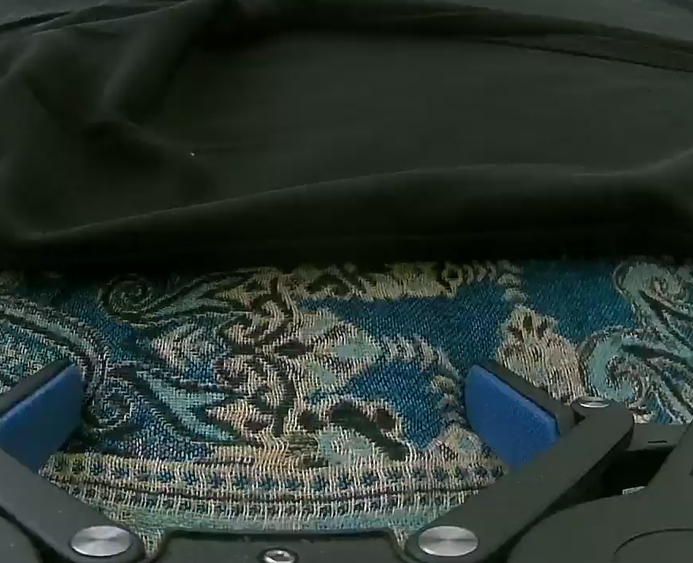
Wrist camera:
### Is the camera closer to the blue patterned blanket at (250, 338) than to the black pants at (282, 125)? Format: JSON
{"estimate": true}

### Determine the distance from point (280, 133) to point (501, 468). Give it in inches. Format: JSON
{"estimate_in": 6.3}

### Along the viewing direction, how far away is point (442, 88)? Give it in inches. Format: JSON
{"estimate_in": 10.9}

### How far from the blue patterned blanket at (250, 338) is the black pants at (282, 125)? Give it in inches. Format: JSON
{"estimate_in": 4.5}

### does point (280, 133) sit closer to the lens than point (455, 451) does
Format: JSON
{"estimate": false}

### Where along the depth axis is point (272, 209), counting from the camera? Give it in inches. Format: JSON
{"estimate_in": 6.6}

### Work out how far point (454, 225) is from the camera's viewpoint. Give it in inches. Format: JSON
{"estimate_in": 6.9}

